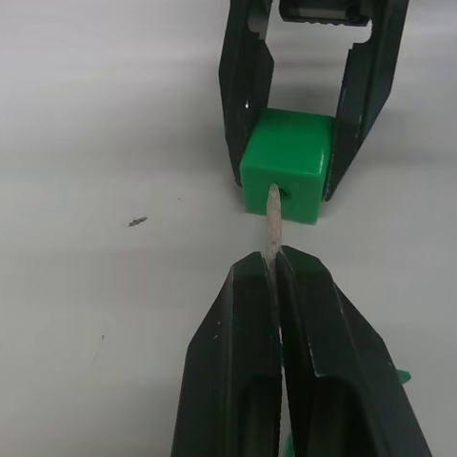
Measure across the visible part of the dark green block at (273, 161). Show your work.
Real span ≈ 2.9 cm
Opposite edges: (243, 155), (328, 172)
Span in the image = √((328 - 243)² + (172 - 155)²) = 87 px
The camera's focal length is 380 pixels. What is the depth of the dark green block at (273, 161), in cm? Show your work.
Distance = focal length · real span / span in the image = 380 · 2.9 / 87 = 12.7 cm
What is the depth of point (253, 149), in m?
0.128
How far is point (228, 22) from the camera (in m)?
0.130
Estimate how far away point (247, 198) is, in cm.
13.8
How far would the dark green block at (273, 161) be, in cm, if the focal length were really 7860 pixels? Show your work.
Distance = focal length · real span / span in the image = 7860 · 2.9 / 87 = 262.0 cm
